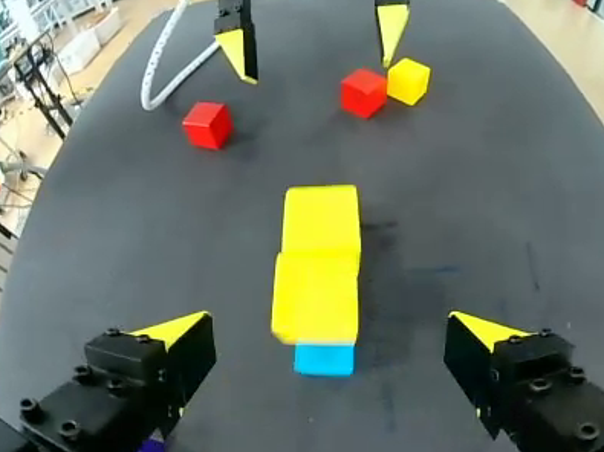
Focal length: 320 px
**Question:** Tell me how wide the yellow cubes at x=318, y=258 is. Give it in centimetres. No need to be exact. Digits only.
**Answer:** 3

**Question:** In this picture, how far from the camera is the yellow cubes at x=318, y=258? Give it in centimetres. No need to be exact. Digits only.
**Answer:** 12

